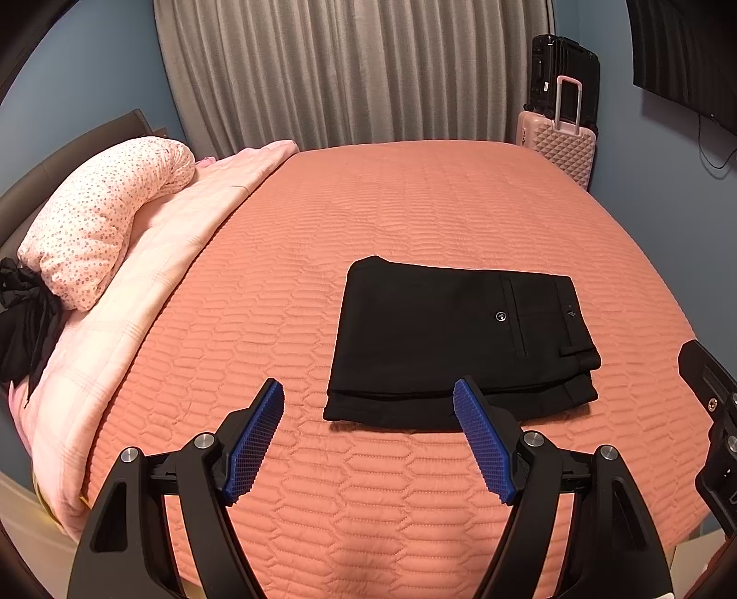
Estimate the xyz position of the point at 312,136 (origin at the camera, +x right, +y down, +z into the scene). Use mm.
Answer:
(-342, -1040, 1467)

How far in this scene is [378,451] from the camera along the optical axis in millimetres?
267

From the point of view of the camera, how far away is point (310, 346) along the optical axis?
37.4cm

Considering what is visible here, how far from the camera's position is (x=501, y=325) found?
33.0 cm

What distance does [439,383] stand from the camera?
0.29 metres

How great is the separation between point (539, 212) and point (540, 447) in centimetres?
67.8

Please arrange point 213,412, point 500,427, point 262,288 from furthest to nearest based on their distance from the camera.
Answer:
point 262,288 → point 213,412 → point 500,427

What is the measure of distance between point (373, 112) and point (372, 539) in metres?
1.69

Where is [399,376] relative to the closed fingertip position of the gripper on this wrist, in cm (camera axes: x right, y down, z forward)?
(3.2, 3.6, 16.6)

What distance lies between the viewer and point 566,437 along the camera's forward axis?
239 millimetres

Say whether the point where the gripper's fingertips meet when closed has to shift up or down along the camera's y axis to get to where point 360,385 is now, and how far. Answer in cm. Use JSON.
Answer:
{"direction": "down", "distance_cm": 4.4}

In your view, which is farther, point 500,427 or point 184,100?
point 184,100

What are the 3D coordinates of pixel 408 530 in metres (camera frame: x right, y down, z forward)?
(0.036, 0.206, 0.206)

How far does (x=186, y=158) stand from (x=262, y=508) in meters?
1.12

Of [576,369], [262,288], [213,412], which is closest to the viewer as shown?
[576,369]

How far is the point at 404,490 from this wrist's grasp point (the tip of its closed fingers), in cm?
17.9

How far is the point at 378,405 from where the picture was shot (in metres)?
0.29

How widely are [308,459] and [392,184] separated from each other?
0.69 metres

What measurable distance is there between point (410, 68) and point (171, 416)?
1710 millimetres

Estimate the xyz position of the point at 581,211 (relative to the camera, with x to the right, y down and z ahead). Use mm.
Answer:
(562, -260, 573)

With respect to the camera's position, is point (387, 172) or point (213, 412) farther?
point (387, 172)

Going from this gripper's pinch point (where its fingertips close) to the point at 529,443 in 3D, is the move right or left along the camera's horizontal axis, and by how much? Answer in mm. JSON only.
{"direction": "right", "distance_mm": 49}

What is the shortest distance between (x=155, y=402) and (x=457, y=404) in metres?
0.43

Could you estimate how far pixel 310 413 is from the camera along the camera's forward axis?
30.8cm

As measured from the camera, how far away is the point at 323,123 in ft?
4.56

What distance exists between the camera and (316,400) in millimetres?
319

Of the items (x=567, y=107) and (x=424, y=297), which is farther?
(x=567, y=107)
